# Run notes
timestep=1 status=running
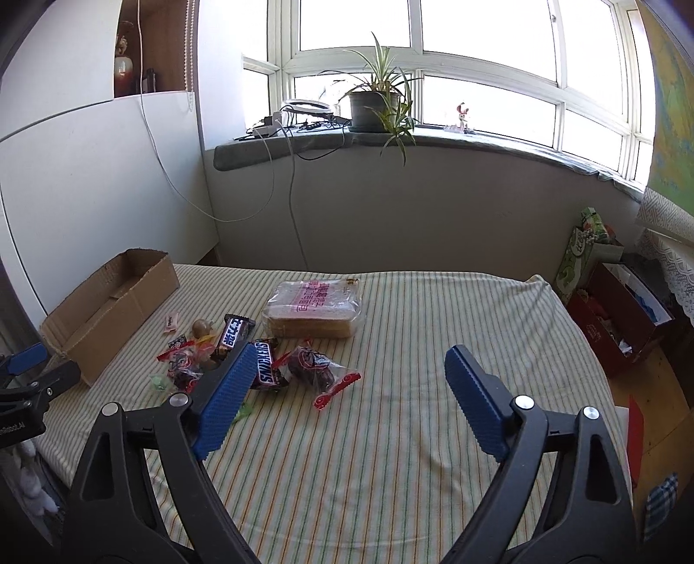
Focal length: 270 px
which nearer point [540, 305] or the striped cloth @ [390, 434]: the striped cloth @ [390, 434]
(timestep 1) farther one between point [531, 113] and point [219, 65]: point [531, 113]
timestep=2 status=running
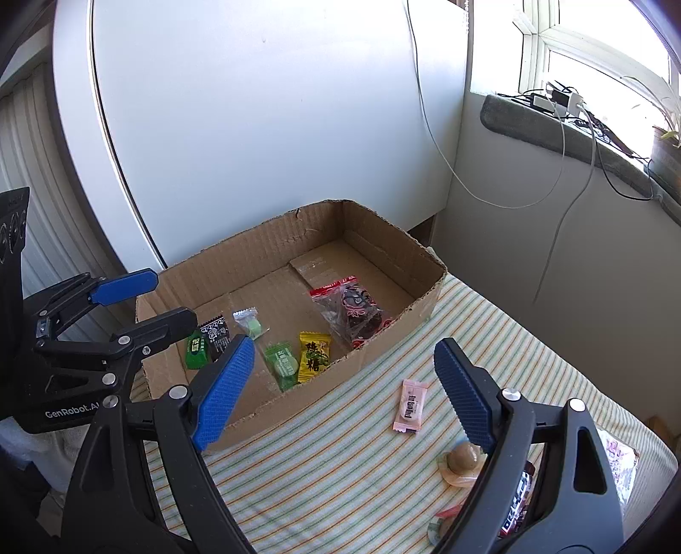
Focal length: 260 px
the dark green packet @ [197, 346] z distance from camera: 0.218 m
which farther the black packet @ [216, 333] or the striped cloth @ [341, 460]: the black packet
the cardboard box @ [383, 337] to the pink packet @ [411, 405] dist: 0.067 m
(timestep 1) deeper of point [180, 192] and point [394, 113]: point [180, 192]
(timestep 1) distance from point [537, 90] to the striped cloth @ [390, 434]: 1.731 m
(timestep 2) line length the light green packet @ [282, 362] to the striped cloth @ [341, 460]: 0.098 m
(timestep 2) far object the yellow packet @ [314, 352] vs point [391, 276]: point [391, 276]
